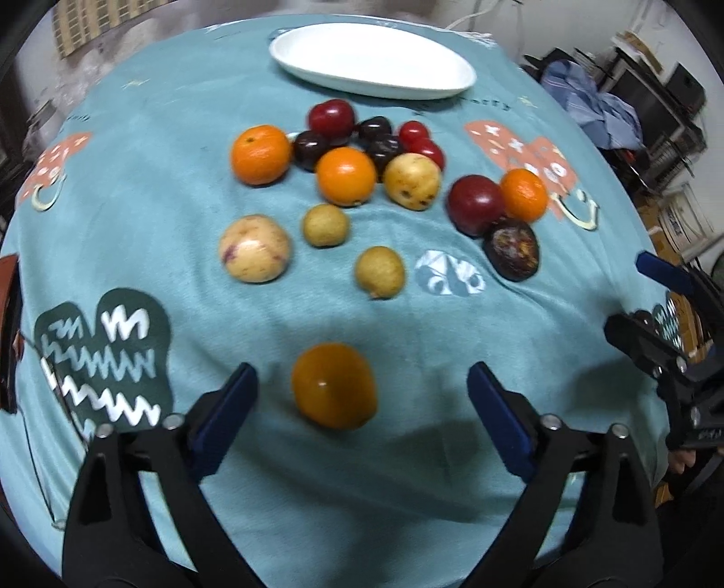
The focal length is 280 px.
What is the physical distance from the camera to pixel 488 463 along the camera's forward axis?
0.419 feet

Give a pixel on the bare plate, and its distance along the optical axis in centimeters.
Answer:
(371, 68), 26.7 centimeters

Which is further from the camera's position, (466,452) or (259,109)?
(259,109)

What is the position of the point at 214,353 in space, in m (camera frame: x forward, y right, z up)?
(0.132, -0.079, -0.036)

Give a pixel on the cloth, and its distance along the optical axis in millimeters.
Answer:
(159,172), 171 millimeters

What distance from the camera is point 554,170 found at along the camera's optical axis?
9.55 inches

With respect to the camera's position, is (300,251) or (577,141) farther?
(577,141)

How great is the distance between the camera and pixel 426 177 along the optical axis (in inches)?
6.40

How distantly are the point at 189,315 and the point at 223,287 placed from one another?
0.088 feet

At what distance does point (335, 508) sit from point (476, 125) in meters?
0.36

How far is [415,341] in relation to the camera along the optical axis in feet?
0.50

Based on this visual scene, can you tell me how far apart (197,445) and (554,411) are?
0.664 ft

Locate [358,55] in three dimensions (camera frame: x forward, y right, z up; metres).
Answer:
(0.282, -0.005, 0.317)

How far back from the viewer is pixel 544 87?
2.221 feet

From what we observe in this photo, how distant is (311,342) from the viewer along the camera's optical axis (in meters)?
0.14

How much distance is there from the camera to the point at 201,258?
0.15m

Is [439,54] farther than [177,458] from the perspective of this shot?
Yes

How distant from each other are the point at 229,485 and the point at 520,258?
22.1 centimetres

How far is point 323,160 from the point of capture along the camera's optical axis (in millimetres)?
160
